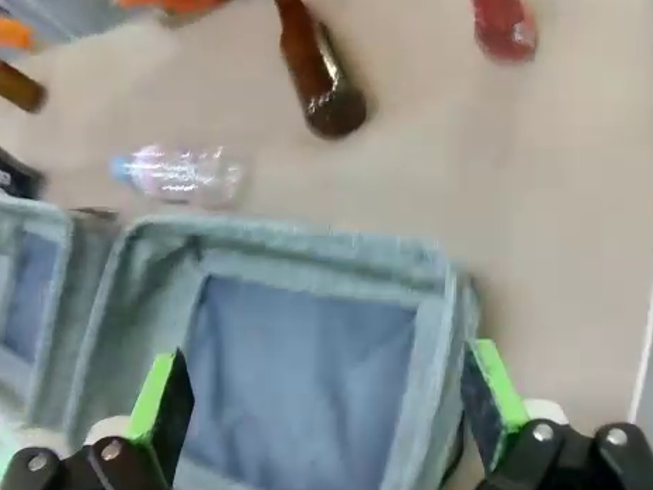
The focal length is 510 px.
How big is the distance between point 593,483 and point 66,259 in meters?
0.441

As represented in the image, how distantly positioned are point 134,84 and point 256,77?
8.55 inches

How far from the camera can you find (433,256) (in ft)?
0.958

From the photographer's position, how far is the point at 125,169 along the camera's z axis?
508mm

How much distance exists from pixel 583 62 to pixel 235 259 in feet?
1.090

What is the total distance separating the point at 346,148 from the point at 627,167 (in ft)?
0.754

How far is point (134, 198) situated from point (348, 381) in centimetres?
33.2

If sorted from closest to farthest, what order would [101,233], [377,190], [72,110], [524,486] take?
[524,486]
[377,190]
[101,233]
[72,110]

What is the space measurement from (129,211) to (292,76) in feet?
0.800

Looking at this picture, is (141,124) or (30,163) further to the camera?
(30,163)

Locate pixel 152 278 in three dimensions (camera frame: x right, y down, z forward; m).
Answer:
(-0.155, 0.031, 0.437)

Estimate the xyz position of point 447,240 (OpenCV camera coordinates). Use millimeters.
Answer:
(88, -3, 366)

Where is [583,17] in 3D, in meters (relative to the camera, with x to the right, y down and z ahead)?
(0.217, -0.187, 0.360)

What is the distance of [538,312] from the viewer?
1.052 feet

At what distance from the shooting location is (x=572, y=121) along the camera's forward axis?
13.60 inches

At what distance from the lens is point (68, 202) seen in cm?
61.0

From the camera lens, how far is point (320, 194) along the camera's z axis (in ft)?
1.409

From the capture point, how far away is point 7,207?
0.546 m

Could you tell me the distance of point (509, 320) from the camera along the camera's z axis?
0.328 meters

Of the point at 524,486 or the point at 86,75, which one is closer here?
the point at 524,486

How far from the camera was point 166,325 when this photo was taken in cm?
44.3

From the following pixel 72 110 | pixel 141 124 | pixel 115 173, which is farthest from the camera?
pixel 72 110
